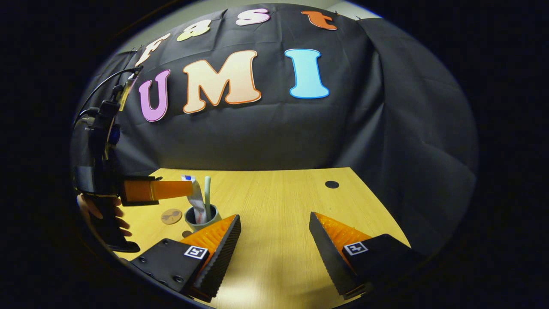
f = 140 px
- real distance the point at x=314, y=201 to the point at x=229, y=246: 13.5 inches.
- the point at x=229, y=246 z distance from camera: 3.5 inches.
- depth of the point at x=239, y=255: 8.3 inches.
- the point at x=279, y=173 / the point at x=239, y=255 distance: 16.7 inches.
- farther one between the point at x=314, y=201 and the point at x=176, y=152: The point at x=176, y=152.
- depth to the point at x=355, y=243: 2.6 inches.
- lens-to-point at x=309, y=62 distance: 17.5 inches.
